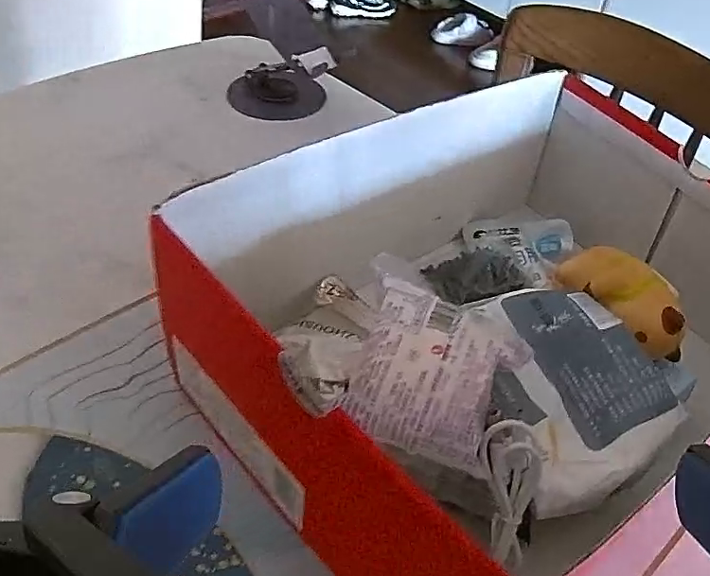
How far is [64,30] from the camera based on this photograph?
3.804 feet

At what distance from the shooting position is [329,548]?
272mm

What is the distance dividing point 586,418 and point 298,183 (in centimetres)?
16.7

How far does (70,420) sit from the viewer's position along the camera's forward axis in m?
0.327

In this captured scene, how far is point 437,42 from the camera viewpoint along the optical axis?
2385mm

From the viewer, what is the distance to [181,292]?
284 millimetres

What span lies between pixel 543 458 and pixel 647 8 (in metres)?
1.879

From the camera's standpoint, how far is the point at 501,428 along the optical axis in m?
0.264

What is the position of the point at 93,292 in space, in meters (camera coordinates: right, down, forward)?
(-0.151, 0.003, 0.390)

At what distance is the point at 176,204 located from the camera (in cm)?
28.3

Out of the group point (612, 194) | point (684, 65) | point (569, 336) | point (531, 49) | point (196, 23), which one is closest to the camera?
point (569, 336)

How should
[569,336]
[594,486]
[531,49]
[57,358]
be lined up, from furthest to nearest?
[531,49] → [57,358] → [569,336] → [594,486]

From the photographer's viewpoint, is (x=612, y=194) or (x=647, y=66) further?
(x=647, y=66)

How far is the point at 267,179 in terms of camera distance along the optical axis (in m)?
0.312

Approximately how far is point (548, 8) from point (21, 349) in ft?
2.152

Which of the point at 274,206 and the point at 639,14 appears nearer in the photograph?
the point at 274,206

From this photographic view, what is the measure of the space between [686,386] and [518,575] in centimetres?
13.7

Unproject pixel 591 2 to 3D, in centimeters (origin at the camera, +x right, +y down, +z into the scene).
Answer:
(68.5, -85.9, 191.0)

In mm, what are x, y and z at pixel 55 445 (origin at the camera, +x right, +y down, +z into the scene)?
(-146, 75, 316)

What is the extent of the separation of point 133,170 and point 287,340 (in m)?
0.225

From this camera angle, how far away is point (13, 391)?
33.5 cm

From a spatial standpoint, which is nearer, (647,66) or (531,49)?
(647,66)

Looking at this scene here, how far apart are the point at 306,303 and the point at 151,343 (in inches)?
3.40
